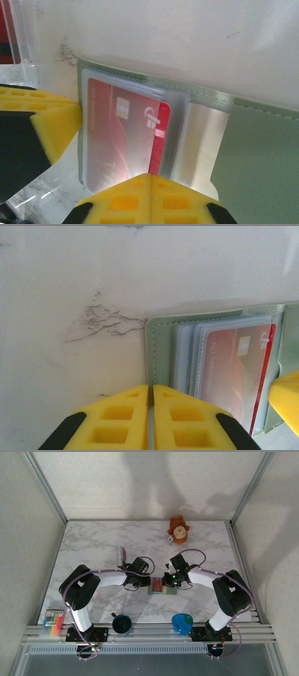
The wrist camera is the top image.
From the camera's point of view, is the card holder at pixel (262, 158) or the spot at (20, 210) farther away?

spot at (20, 210)

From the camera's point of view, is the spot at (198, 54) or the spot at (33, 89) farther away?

spot at (33, 89)

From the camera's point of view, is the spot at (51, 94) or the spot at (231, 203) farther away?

spot at (51, 94)

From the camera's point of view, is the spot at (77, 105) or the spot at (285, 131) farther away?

spot at (77, 105)

